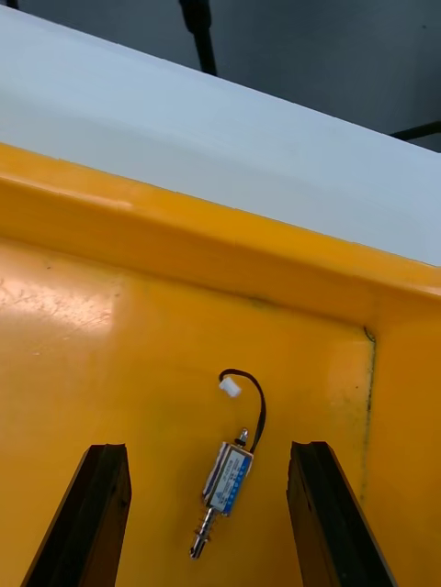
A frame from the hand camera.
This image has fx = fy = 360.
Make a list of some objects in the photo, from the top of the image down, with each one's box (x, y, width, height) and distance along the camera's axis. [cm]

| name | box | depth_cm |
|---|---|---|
| yellow plastic bin | [0, 145, 441, 442] | 19.5 |
| small metal solenoid | [189, 369, 77, 190] | 17.3 |

